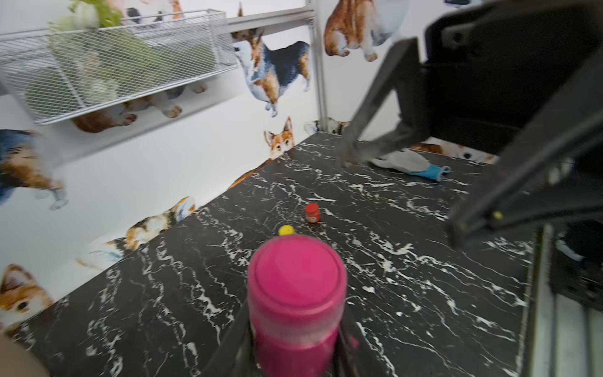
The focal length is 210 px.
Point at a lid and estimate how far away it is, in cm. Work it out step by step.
Pixel: (295, 261)
Opposite edges: (248, 278), (346, 278)
Size in pixels = 346 - 248 = 98 px
Physical size ≈ 3.0 cm
Distance = focal length · physical size / size in pixels = 210 · 3.0 / 98 = 6.4 cm
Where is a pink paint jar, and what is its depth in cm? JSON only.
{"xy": [295, 303], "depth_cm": 5.9}
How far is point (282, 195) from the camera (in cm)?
62.3
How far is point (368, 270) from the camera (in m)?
0.397
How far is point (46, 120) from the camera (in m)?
0.333
